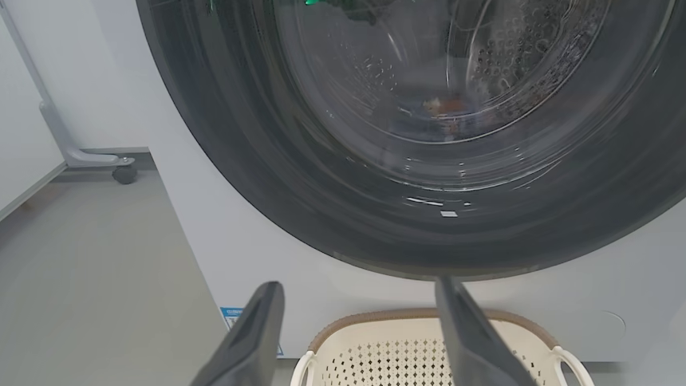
### What distance is the perforated drum at 542,35 from the camera at? [millimetres] Roughly is fine. Format: JSON
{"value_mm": 315}

### Give a pixel on the washing machine door, and its distance along the optical axis in millimetres. Format: JSON
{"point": [239, 139], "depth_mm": 337}

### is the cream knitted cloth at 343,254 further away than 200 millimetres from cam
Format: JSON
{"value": null}

### Tell me the distance between the camera and the spot at pixel 57,49. [millimetres] Roughly is fine. Format: JSON
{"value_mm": 853}

